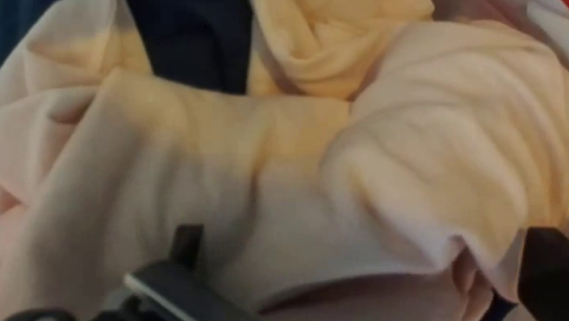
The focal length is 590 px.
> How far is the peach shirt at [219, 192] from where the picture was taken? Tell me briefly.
Relative to the camera, the peach shirt at [219, 192] sits at a depth of 6.4 inches.
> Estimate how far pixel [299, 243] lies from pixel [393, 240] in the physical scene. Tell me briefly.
Pixel [393, 240] and pixel [299, 243] sit about 1.0 inches from each other.
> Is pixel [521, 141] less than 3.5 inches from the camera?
No
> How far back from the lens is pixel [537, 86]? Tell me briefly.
The distance between the lens and pixel [537, 86] is 7.4 inches.
